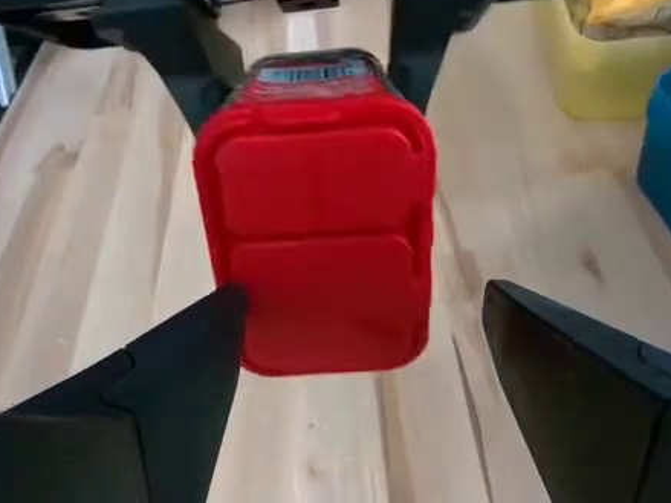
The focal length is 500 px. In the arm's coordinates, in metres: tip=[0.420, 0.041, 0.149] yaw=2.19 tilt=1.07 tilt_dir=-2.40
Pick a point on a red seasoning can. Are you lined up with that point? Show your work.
Red seasoning can: at (317, 152)
Spot straight below the gripper: (378, 318)
Offset right in the image: about -0.007 m
Offset up in the image: about 0.020 m
Image right, in the arm's axes = (cos(yaw), sin(yaw)) = (cos(2.19), sin(2.19)) = (-0.580, 0.814)
Image up, in the arm's axes = (-sin(yaw), cos(yaw)) = (-0.814, -0.580)
Move = offset right * image right + offset up * image up = -0.007 * (-0.580, 0.814) + 0.020 * (-0.814, -0.580) = (-0.012, -0.017) m
Target = tip + move = (0.420, 0.041) + (-0.012, -0.017) = (0.408, 0.024) m
Distance to move = sqrt((-0.012)^2 + (-0.017)^2) = 0.021 m
Lined up (within 0.02 m)? 0.021 >= 0.02, so no
